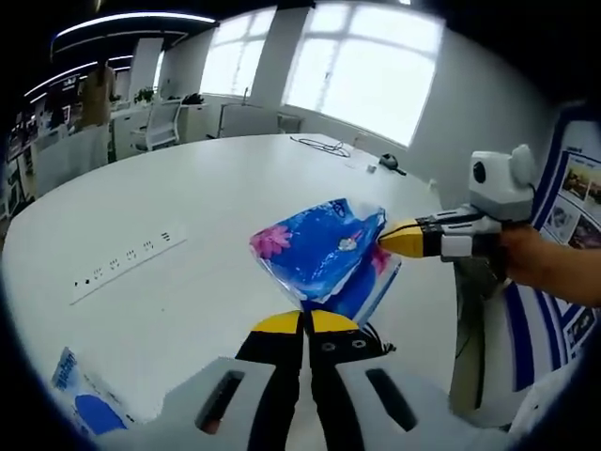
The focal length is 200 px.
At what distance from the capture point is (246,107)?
126.1cm

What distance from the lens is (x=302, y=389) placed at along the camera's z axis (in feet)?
0.60

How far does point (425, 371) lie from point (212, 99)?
166.42 inches

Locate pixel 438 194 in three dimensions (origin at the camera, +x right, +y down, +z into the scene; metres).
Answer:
(1.008, -0.228, 1.260)

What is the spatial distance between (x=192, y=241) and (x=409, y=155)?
2094 mm

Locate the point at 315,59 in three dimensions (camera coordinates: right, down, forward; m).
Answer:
(0.126, -2.100, 1.890)

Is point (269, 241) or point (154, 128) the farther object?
point (154, 128)

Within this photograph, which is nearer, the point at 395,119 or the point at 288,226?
the point at 288,226

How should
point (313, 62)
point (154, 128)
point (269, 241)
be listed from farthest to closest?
point (313, 62) > point (154, 128) > point (269, 241)

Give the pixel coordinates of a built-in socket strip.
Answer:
(126,264)

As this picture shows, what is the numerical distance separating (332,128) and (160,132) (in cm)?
203.2

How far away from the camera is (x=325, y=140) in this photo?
1.52m

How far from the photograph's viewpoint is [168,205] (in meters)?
0.39

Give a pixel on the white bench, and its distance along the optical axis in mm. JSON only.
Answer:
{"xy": [188, 196], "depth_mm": 441}

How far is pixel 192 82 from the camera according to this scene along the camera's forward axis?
3.13 m

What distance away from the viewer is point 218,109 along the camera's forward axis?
2.89m

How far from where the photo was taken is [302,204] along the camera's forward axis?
0.56 metres

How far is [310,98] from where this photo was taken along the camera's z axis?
2.17 m

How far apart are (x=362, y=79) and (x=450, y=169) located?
138.8 centimetres
